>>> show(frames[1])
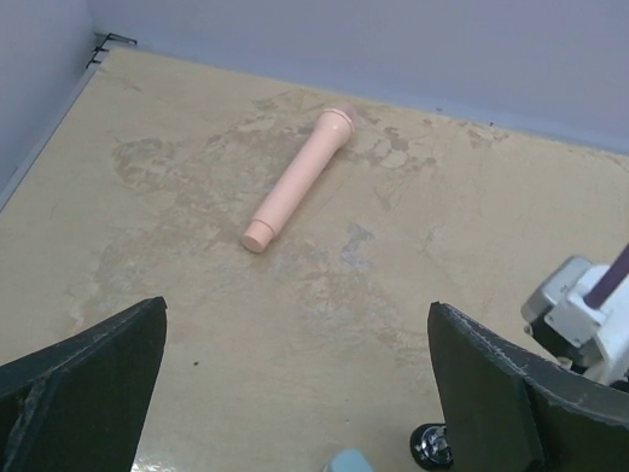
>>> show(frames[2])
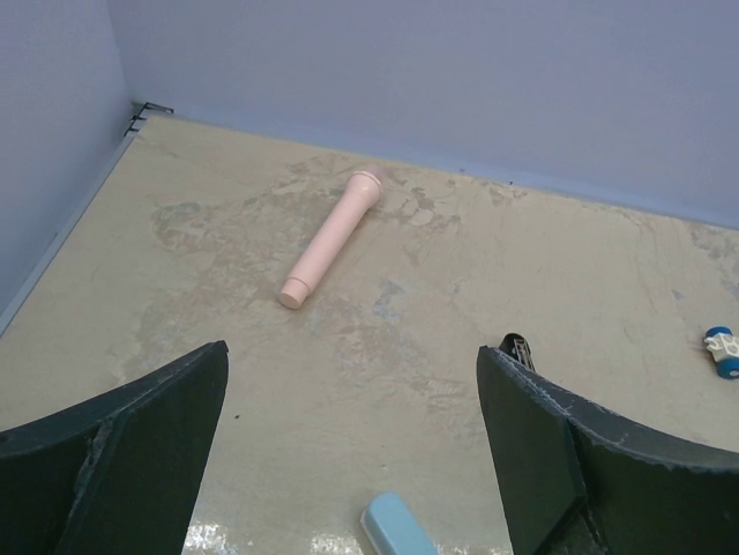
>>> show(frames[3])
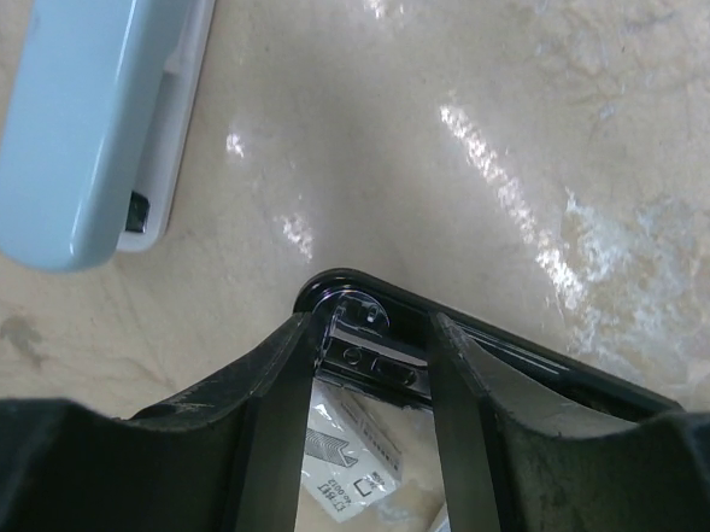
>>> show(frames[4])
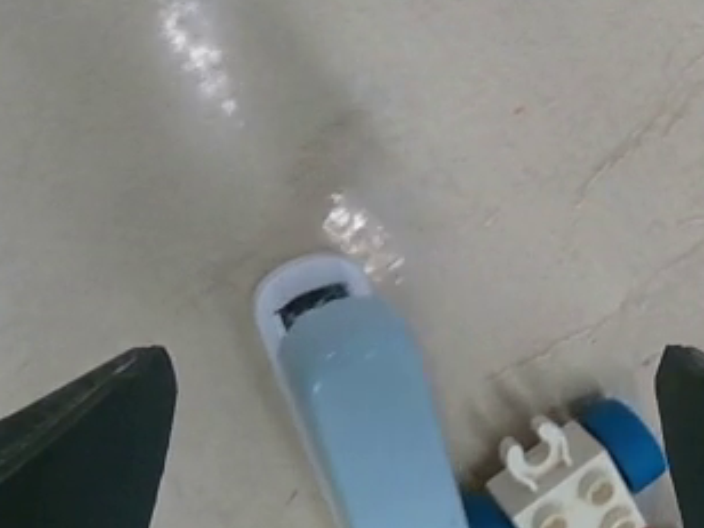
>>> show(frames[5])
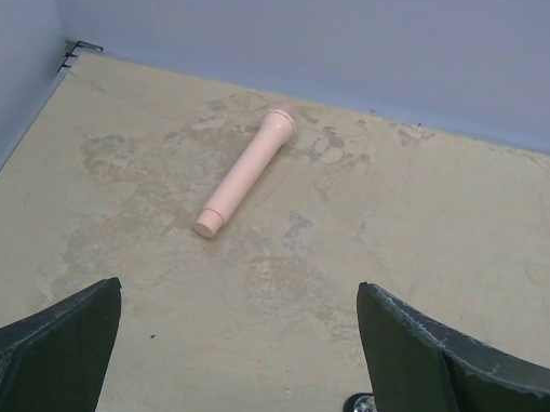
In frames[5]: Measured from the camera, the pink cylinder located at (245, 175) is 505 millimetres away.
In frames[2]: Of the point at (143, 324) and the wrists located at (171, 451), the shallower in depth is the wrists located at (171, 451).
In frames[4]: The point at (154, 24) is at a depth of 206 millimetres.
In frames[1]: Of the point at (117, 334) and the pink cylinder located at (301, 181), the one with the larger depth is the pink cylinder located at (301, 181).
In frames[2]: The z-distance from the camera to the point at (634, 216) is 721 millimetres.
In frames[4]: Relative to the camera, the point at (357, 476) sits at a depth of 200 millimetres.
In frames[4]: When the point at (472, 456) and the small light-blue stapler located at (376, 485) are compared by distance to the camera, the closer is the small light-blue stapler located at (376, 485).
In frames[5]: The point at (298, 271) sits 467 millimetres from the camera.
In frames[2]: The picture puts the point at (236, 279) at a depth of 482 millimetres.
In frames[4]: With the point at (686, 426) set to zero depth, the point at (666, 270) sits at 131 millimetres.
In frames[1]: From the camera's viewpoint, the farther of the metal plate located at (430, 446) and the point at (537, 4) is the point at (537, 4).
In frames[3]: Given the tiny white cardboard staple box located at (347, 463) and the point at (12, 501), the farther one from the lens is the tiny white cardboard staple box located at (347, 463).
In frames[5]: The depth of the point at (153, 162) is 525 millimetres.
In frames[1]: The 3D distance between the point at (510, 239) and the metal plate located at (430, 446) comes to 273 millimetres.
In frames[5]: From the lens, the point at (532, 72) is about 644 millimetres away.
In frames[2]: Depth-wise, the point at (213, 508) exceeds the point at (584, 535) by 268 millimetres.
